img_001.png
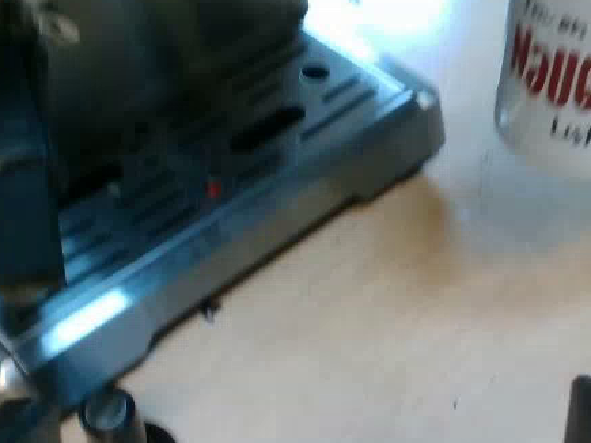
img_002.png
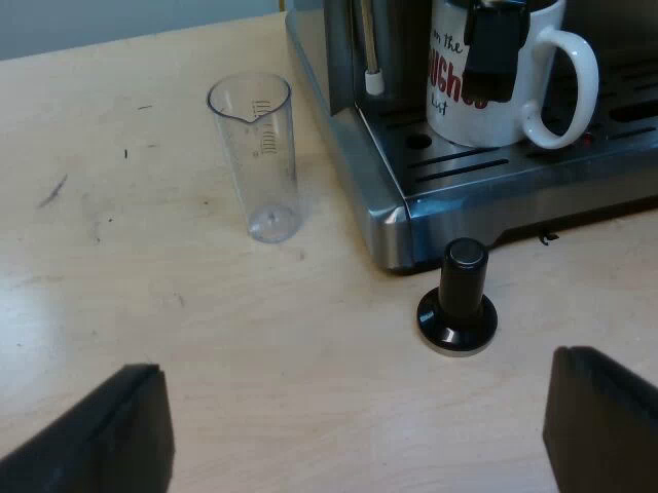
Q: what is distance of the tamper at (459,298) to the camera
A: In this image, the depth of the tamper at (459,298) is roughly 36.1 centimetres.
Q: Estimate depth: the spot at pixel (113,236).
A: The camera is separated from the spot at pixel (113,236) by 46.7 centimetres.
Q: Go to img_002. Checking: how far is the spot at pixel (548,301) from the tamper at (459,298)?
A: From the spot at pixel (548,301) to the tamper at (459,298) it is 8.0 centimetres.
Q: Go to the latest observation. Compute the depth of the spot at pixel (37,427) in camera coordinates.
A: The spot at pixel (37,427) has a depth from the camera of 36.5 centimetres.
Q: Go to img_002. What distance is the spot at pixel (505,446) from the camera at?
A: The distance between the lens and the spot at pixel (505,446) is 34.1 centimetres.
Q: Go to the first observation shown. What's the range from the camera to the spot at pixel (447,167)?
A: Along the camera's viewing axis, the spot at pixel (447,167) is 54.6 centimetres out.
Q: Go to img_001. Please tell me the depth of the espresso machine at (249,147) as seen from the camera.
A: From the lens, the espresso machine at (249,147) is about 48.1 centimetres away.
